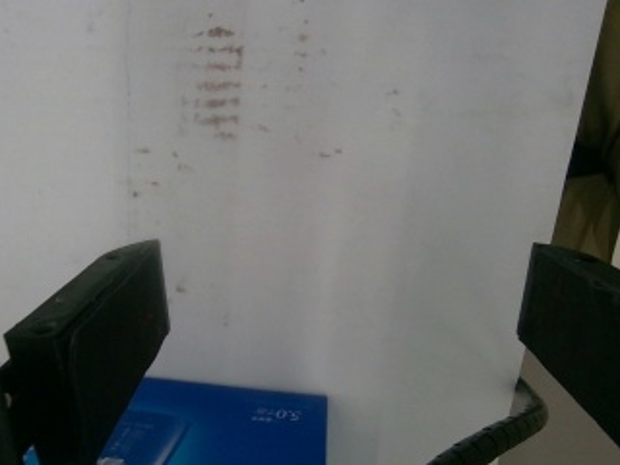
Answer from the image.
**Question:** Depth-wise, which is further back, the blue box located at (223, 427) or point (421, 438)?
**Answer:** point (421, 438)

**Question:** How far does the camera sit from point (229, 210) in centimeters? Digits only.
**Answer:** 29.9

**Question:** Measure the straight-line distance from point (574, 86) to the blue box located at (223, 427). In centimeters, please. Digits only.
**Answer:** 32.0

